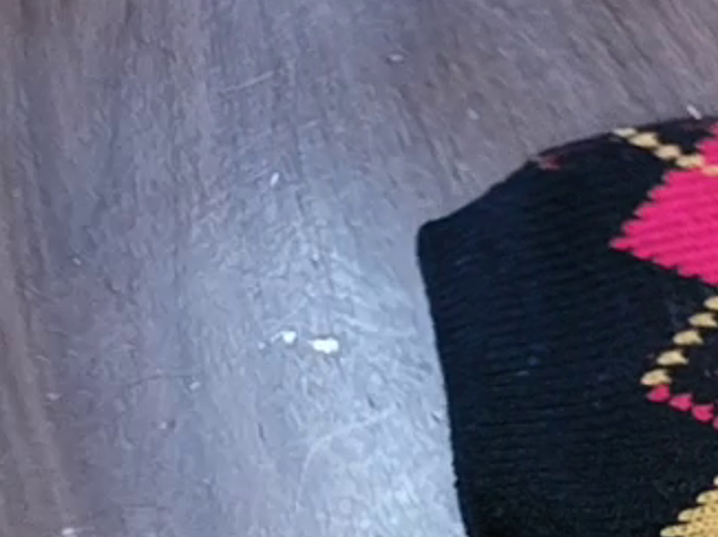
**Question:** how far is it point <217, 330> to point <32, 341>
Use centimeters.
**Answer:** 5.2 cm

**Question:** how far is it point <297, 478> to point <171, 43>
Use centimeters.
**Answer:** 9.5 cm

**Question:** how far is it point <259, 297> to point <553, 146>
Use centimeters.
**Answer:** 5.6 cm

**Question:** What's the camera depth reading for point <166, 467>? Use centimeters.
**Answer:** 13.1 cm

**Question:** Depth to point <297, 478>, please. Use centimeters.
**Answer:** 11.9 cm

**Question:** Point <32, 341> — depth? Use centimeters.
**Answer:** 15.4 cm

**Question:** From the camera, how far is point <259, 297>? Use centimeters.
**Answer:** 12.9 cm

